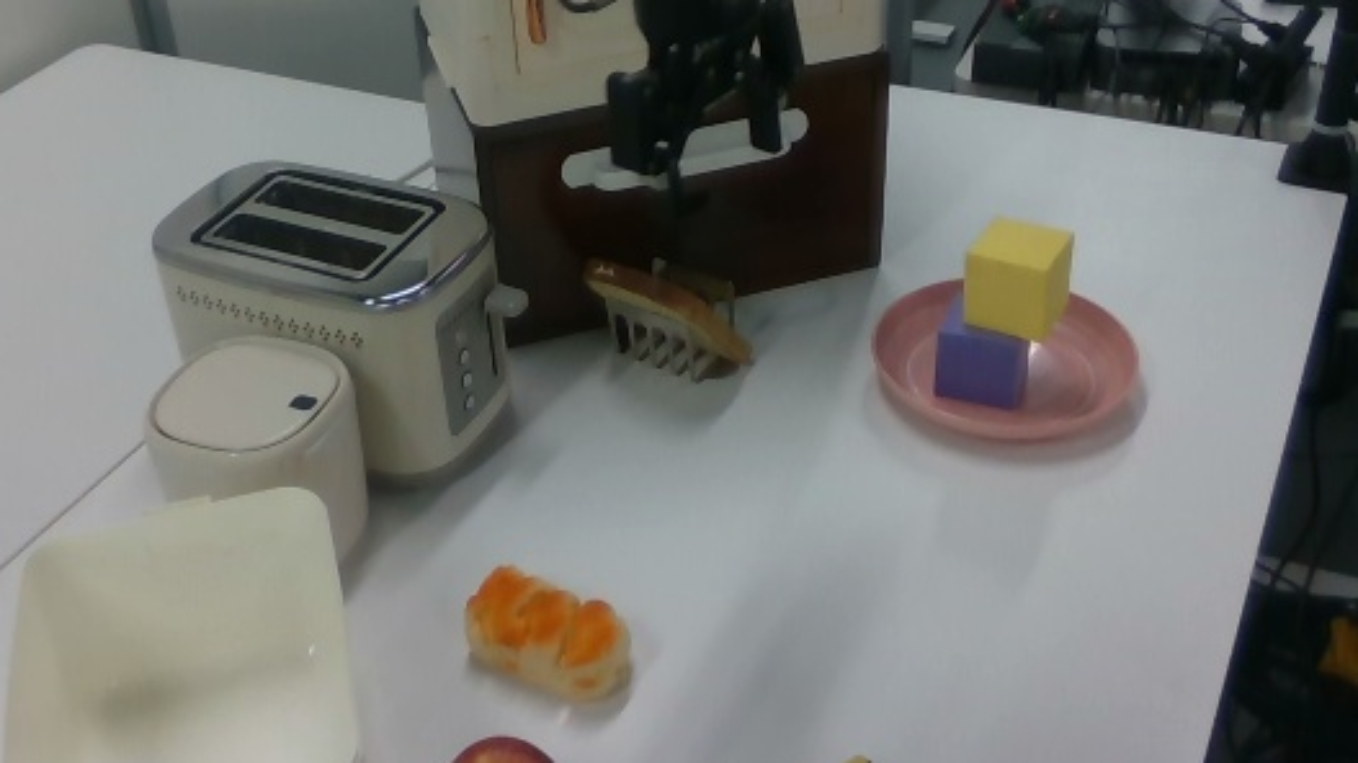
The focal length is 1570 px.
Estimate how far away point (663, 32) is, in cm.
90.7
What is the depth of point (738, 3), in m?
0.896
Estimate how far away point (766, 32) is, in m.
0.985
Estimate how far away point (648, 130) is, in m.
0.912
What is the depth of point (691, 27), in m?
0.897
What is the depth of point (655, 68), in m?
0.914
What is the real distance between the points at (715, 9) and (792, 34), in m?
0.106
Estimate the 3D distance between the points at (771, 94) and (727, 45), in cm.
6.5
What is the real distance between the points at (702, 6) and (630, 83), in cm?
6.0
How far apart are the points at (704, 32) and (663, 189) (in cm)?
10.3
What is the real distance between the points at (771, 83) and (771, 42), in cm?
3.5
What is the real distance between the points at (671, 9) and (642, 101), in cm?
5.5
